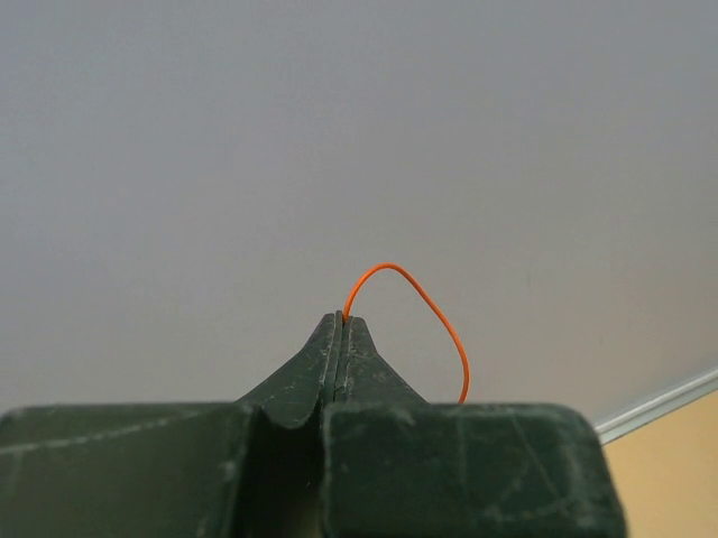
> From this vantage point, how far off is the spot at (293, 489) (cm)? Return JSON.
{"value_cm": 6.0}
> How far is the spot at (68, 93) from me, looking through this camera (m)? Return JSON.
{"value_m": 0.312}
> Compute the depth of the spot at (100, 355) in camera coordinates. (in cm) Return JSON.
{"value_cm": 40.8}
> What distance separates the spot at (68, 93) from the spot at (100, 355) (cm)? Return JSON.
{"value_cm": 23.0}
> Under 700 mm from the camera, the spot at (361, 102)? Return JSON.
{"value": true}
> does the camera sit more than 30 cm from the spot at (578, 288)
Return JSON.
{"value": true}
